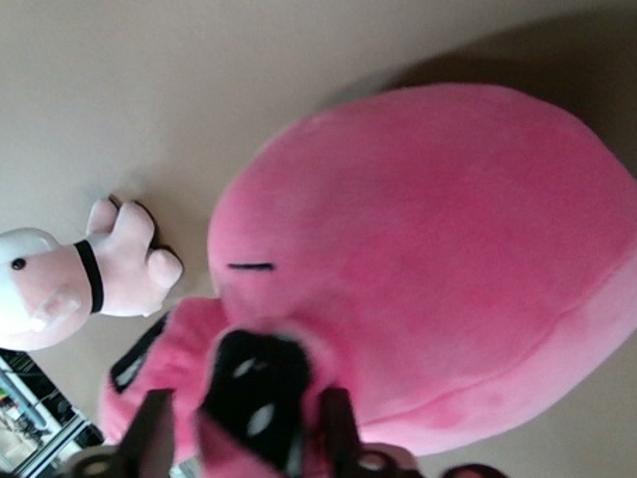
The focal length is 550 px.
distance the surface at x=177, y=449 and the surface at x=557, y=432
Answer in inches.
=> about 11.4 inches
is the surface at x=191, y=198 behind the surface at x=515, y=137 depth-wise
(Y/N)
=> Y
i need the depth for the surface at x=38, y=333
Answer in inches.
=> about 18.2 inches
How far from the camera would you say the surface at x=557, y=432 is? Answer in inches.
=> about 14.7 inches
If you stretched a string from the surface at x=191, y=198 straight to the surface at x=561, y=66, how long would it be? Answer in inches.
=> about 12.4 inches
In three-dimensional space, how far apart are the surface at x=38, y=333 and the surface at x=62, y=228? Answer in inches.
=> about 11.2 inches
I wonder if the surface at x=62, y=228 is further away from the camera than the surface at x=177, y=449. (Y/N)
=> Y
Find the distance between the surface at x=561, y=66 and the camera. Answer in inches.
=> about 8.8 inches
